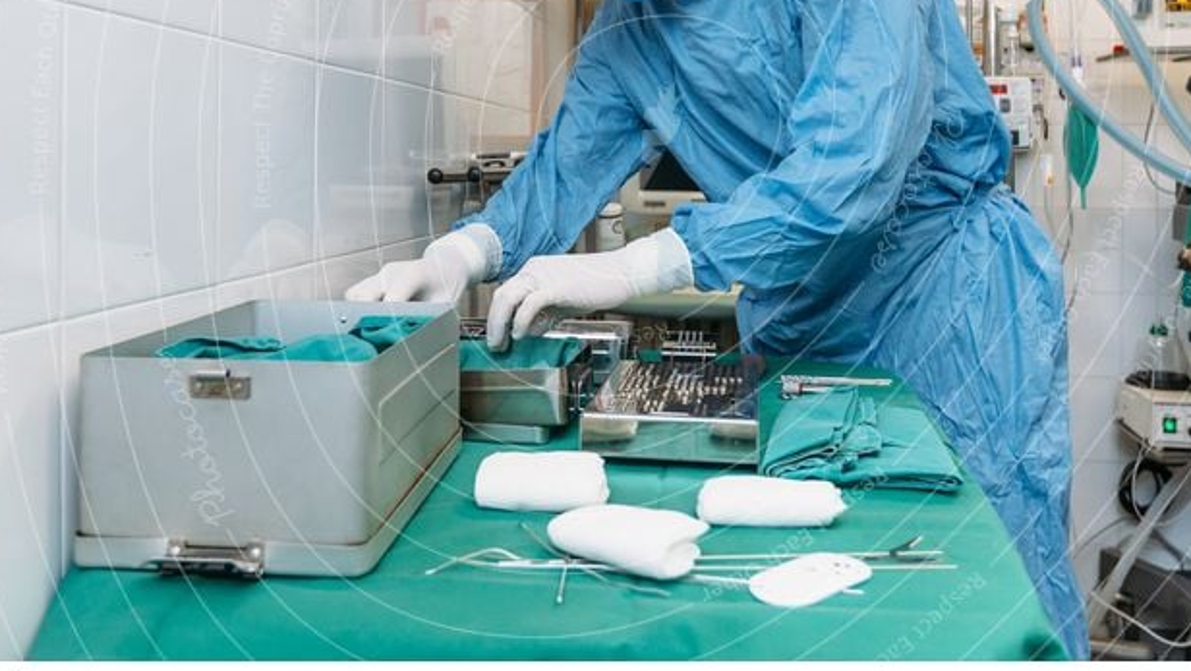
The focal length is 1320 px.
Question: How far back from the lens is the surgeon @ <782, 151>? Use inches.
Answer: The estimated depth of the surgeon @ <782, 151> from the camera is 66.5 in.

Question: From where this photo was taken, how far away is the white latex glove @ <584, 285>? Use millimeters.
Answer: Measured from the camera, the white latex glove @ <584, 285> is 1443 mm away.

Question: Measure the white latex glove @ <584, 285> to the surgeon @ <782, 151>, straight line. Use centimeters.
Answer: The 3D distance between the white latex glove @ <584, 285> and the surgeon @ <782, 151> comes to 37.5 cm.

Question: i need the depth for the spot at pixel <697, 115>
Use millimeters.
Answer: The spot at pixel <697, 115> appears at a camera distance of 1751 mm.

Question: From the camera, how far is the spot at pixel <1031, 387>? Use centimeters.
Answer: The estimated depth of the spot at pixel <1031, 387> from the camera is 160.4 cm.

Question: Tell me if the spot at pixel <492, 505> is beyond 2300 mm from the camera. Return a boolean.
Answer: false

